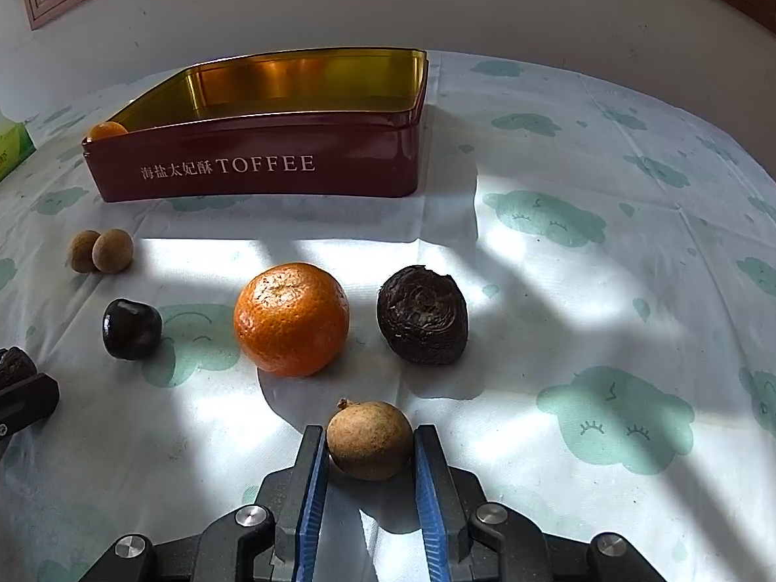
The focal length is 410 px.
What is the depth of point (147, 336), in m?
0.149
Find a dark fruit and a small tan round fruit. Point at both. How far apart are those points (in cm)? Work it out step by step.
Dark fruit: pixel (423, 318), depth ≈ 13.9 cm
Small tan round fruit: pixel (368, 436), depth ≈ 10.9 cm
Difference in the image plane ≈ 3.8 cm
Depth difference = 13.9 − 10.9 = 3.0 cm
Straight-line distance = √(difference in the image plane² + depth difference²) = √(3.8² + 3.0²) = 4.8 cm
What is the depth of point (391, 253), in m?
0.186
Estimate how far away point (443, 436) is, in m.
0.130
